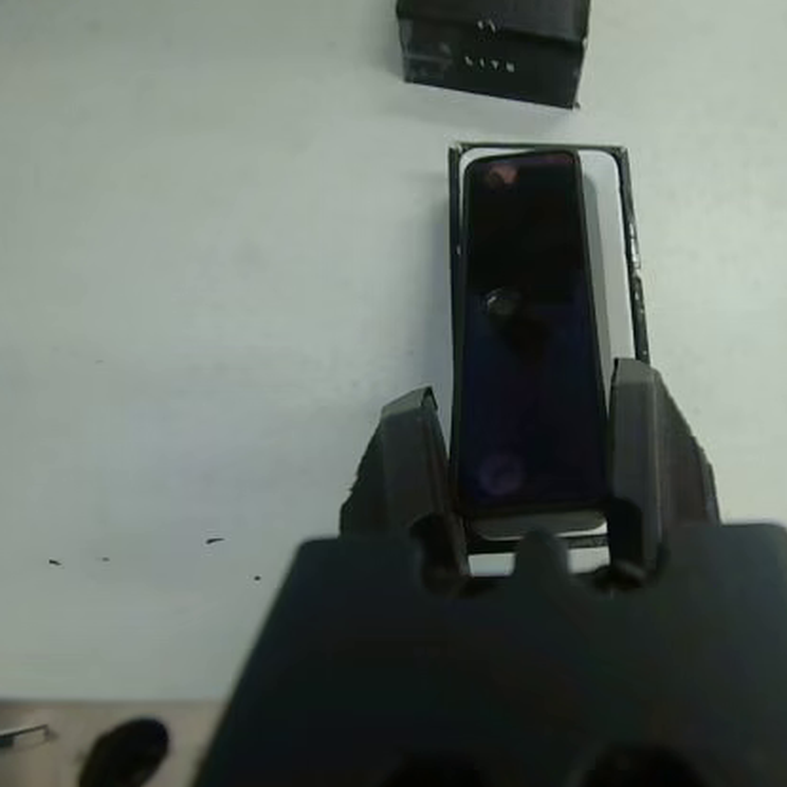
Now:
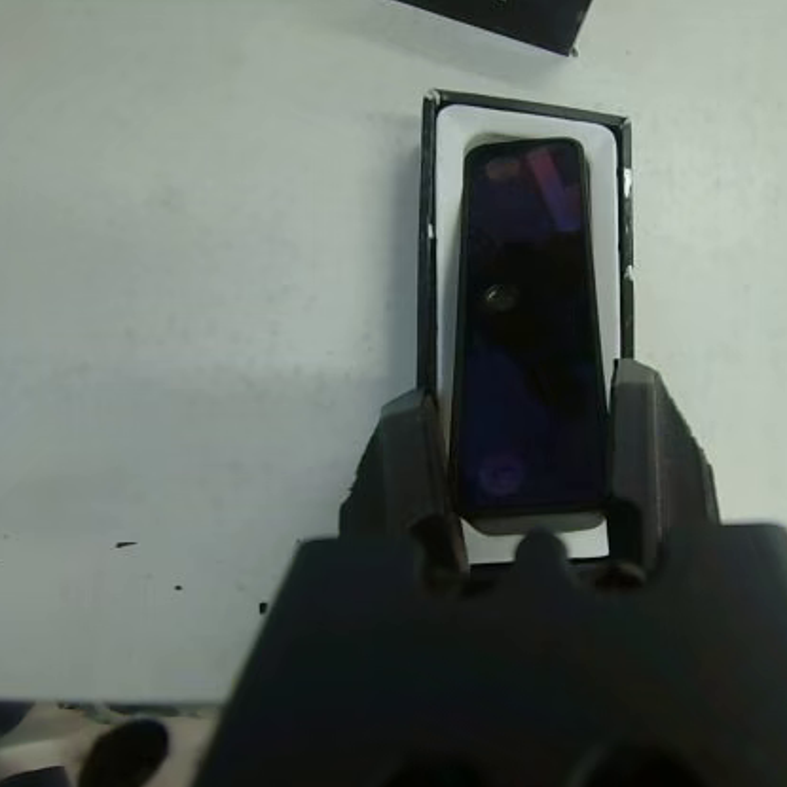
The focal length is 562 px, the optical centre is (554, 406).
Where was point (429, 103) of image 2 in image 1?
[453, 153]
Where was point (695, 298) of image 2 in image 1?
[708, 299]
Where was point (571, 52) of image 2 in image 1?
[575, 105]
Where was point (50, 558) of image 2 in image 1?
[147, 556]
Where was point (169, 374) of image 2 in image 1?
[249, 395]
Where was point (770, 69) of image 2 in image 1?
[758, 97]
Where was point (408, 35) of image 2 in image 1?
[437, 110]
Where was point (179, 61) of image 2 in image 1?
[256, 150]
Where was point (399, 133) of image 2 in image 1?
[433, 187]
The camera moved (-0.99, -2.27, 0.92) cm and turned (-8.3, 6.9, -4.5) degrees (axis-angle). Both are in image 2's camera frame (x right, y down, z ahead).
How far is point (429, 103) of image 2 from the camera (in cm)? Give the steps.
Same point in image 1: (453, 153)
Lens distortion: small
With the camera's turn undone = (453, 153) rotated by (8.3, -6.9, 4.5) degrees = (396, 27)
Shift in y = 27 − 103 = -76 px
Pixels from centre = 27 − 406 = -379 px
Depth = (focal length × move down − pixels from centre × move ahead) / shift = (562 × (-2.27) − (-379) × 0.92) / (-76) = (-1275.74 − (-348.68)) / (-76) = -927.06 / (-76) = 12.2 cm
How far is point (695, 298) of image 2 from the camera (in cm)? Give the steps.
Same point in image 1: (708, 299)
Lens distortion: small
With the camera's turn undone = (708, 299) rotated by (8.3, -6.9, 4.5) degrees = (653, 226)
Shift in y = 226 − 298 = -72 px
Pixels from centre = 226 − 406 = -180 px
Depth = (focal length × move down − pixels from centre × move ahead) / shift = (562 × (-2.27) − (-180) × 0.92) / (-72) = (-1275.74 − (-165.6)) / (-72) = -1110.14 / (-72) = 15.4 cm
